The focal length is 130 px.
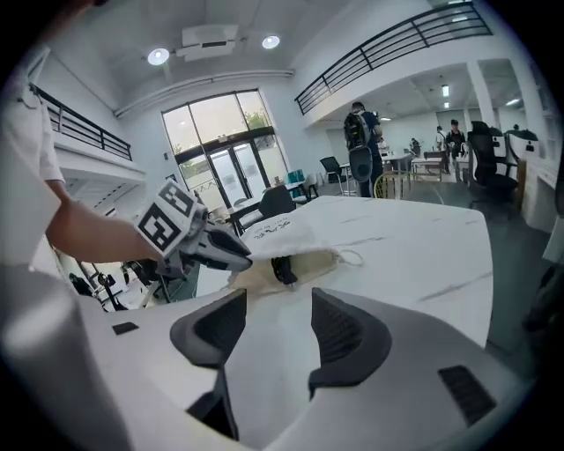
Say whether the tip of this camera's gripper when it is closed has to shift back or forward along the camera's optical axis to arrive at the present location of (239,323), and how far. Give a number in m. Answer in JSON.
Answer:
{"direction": "back", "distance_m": 0.030}

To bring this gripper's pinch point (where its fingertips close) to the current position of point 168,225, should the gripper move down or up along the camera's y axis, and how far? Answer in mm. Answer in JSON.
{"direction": "up", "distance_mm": 50}

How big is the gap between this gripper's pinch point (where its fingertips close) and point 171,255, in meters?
0.16

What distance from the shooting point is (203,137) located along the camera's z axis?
3.52 m

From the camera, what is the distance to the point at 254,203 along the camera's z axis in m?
1.64

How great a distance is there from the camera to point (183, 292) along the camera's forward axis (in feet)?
5.11

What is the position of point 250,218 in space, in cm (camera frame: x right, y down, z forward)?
(-44.2, -7.5, 196.4)

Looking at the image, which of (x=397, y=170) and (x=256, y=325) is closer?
(x=256, y=325)

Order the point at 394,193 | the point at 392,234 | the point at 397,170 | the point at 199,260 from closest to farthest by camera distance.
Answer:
the point at 199,260, the point at 392,234, the point at 397,170, the point at 394,193

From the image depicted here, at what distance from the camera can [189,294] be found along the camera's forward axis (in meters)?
1.48

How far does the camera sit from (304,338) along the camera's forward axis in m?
0.16

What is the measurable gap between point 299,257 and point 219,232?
0.17 m

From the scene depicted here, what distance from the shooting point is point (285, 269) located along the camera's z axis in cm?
26.1

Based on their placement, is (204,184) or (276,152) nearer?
(204,184)

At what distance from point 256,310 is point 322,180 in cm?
576.4

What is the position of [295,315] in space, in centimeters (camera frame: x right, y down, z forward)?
(2.6, 15.5, 19.6)

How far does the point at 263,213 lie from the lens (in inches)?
59.89

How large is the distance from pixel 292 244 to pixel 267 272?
0.08 m

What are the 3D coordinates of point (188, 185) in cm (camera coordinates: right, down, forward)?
(-284.9, -116.6, 357.5)

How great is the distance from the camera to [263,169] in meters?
4.59

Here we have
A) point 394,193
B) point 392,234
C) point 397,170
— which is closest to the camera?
point 392,234

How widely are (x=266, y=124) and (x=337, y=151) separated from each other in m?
3.39

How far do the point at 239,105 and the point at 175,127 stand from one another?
2.31m

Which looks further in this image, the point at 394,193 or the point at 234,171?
the point at 234,171

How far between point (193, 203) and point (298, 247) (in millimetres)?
206

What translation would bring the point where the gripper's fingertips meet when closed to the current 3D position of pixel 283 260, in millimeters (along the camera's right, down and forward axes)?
(13, 24, 163)

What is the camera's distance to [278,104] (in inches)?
159.54
